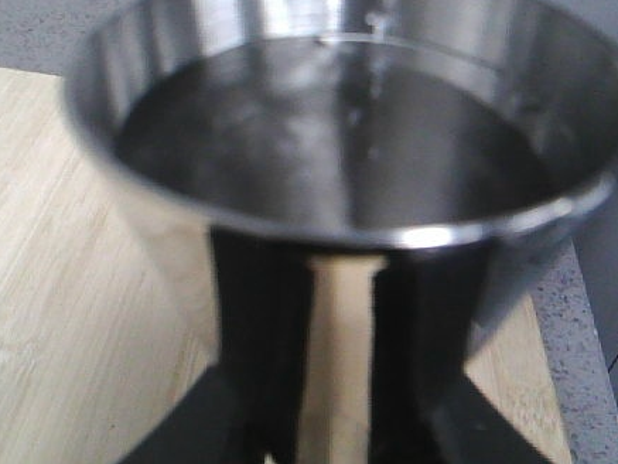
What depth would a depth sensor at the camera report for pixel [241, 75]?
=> 76 millimeters
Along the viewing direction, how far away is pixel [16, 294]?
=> 234 millimeters
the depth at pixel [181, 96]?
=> 72 millimeters
